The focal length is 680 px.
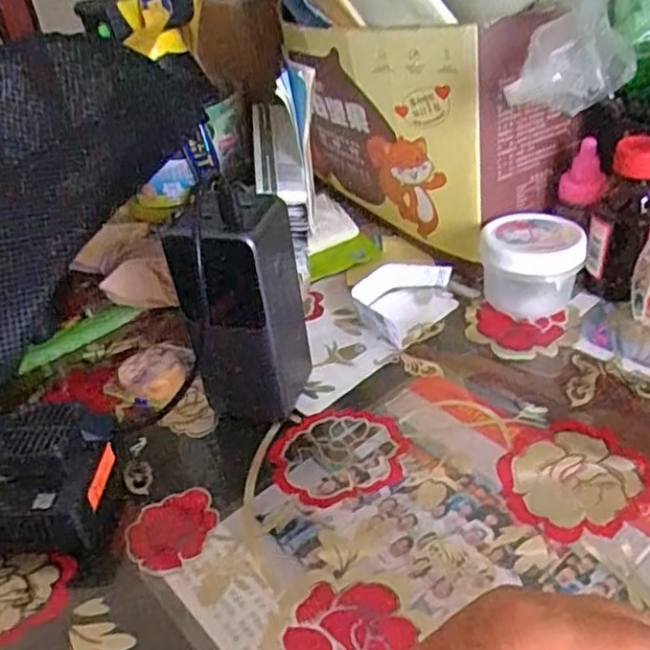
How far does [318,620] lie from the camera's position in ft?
0.999

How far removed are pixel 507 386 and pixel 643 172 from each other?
0.517 ft

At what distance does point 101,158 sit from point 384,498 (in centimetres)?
37.0

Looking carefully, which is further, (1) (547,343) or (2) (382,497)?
(1) (547,343)

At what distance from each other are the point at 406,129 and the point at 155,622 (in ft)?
1.108

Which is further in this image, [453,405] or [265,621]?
[453,405]

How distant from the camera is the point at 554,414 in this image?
389 mm

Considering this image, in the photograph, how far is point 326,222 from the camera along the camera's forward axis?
0.558m

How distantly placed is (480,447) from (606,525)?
7.5 cm

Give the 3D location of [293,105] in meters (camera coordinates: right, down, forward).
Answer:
(-0.023, -0.161, 0.497)

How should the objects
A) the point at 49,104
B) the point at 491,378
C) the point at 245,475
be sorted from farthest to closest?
the point at 49,104 > the point at 491,378 > the point at 245,475

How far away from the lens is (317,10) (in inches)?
17.56

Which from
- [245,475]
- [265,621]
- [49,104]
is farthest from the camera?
[49,104]

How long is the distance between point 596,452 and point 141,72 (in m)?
0.428

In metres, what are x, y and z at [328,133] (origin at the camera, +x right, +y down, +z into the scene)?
(0.003, -0.152, 0.538)

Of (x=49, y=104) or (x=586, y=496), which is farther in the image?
(x=49, y=104)

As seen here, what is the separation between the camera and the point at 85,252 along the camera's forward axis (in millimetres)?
553

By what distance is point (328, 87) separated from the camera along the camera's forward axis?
499 millimetres

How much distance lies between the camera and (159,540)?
0.346m

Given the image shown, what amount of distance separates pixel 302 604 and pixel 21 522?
0.515 feet

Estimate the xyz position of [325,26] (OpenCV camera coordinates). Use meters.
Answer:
(0.000, -0.202, 0.458)

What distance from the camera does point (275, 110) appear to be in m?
0.609

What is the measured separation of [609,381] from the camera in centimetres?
40.5
